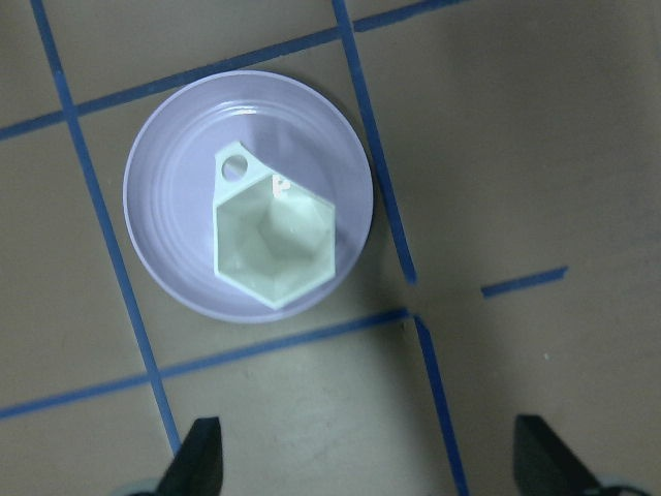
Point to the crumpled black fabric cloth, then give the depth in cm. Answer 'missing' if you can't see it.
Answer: missing
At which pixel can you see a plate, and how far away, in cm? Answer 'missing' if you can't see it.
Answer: (169, 208), 42.6 centimeters
